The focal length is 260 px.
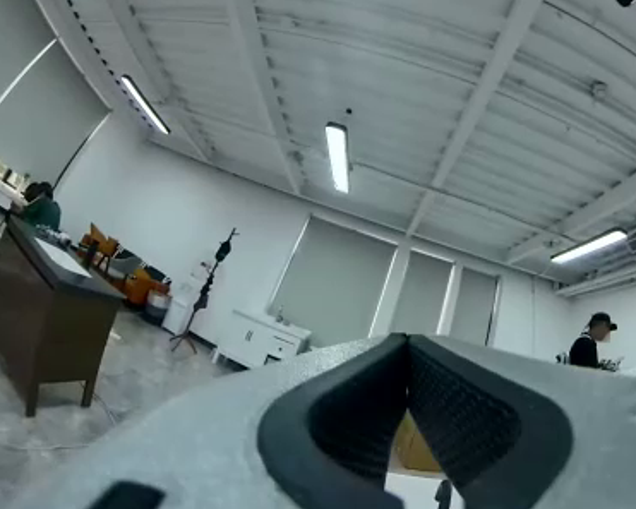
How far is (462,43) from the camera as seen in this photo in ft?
3.76

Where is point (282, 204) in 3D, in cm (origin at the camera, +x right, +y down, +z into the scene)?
(-64.4, -84.8, 460.4)

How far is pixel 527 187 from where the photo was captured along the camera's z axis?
6.638 ft

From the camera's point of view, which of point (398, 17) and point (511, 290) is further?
point (511, 290)

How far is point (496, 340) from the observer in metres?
3.48

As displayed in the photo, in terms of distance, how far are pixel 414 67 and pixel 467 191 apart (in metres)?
1.63

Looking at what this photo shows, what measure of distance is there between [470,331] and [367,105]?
371.1 centimetres

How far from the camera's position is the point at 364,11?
1.27 m

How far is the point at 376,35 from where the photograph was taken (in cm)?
140.3

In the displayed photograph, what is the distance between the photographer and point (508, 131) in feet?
5.14

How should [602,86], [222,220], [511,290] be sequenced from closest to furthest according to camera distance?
[602,86] < [511,290] < [222,220]

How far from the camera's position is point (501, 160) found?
6.199ft

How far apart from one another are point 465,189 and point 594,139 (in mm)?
1496

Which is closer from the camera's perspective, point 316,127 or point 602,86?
point 602,86

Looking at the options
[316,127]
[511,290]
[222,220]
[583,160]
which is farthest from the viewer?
[222,220]

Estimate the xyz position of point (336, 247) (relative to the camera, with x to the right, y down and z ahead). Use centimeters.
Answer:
(30.2, -11.0, 435.2)

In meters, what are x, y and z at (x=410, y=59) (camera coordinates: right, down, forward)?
(0.585, -1.412, 1.454)

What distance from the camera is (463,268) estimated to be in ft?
12.91

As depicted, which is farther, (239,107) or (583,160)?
(239,107)

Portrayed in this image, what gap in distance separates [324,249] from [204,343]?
241.5 cm

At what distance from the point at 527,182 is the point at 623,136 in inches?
41.83

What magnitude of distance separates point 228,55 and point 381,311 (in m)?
3.88

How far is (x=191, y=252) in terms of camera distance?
4538 millimetres
